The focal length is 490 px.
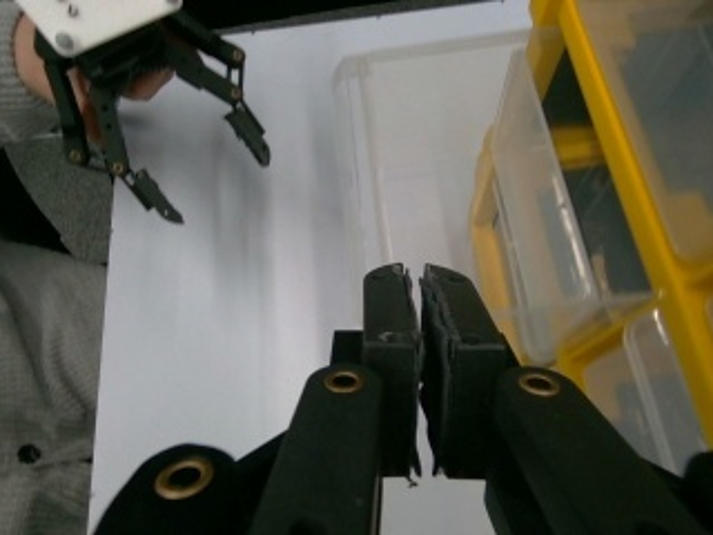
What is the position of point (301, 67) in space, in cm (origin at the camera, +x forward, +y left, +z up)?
(46.7, 5.2, 19.2)

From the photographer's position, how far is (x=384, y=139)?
24.9 centimetres

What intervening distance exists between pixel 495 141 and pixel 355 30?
296mm

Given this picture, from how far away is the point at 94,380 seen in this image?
1.440ft

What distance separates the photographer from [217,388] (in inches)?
13.92

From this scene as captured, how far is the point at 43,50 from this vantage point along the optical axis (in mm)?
259

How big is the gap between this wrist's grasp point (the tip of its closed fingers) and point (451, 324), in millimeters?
29

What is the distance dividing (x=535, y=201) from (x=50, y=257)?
48.6 centimetres

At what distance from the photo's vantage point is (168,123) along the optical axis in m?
0.451

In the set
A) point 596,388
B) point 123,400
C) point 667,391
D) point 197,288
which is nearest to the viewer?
point 667,391

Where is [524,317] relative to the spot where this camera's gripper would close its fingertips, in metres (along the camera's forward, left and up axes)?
(0.053, -0.047, -0.011)

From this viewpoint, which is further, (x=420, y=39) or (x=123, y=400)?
(x=420, y=39)

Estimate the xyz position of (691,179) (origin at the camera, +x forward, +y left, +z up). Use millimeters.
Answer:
(138, -97, 26)

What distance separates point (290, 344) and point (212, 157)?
0.618 ft

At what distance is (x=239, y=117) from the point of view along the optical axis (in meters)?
0.305

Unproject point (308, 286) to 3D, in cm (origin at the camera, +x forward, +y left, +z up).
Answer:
(38.0, 3.7, -1.5)

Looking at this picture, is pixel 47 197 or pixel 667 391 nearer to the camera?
pixel 667 391

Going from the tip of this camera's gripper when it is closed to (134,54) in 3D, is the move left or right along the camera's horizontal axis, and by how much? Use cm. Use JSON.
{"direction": "left", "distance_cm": 13.7}

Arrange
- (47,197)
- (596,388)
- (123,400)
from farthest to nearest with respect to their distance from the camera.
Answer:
(47,197) > (123,400) > (596,388)

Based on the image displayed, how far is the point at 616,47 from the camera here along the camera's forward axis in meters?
0.168

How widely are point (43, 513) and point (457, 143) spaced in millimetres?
405

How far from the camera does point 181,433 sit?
1.124 ft

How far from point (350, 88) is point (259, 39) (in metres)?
0.341

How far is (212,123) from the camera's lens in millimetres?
448

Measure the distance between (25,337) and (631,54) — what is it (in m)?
0.503

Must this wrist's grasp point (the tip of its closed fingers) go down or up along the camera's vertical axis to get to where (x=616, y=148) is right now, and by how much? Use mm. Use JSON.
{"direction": "up", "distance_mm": 47}

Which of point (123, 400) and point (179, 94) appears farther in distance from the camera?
point (179, 94)
